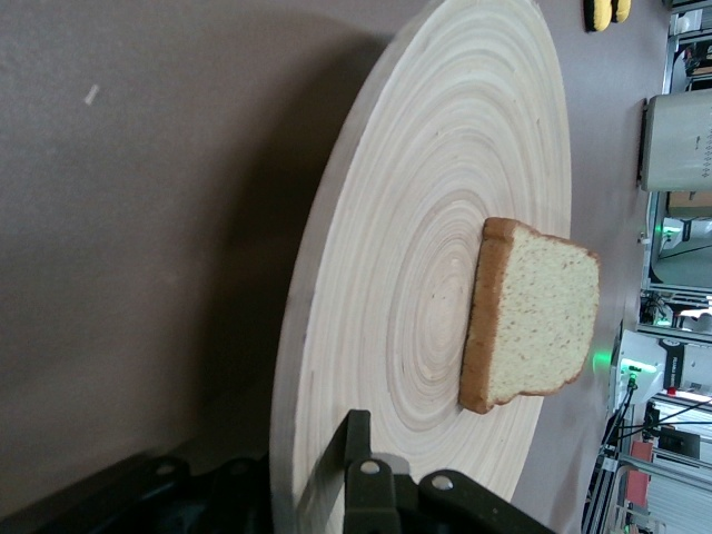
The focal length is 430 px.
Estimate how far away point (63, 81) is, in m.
0.092
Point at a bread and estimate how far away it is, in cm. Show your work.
Location: (535, 300)
Opposite edges: (521, 393), (545, 235)
Span in the image = sqrt((545 - 521)^2 + (393 - 235)^2) = 160 px
Physical span ≈ 10.0 cm
Distance = focal length * physical span / span in the image = 430 * 10.0 / 160 = 26.9 cm
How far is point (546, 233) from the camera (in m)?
0.313
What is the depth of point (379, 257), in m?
0.160
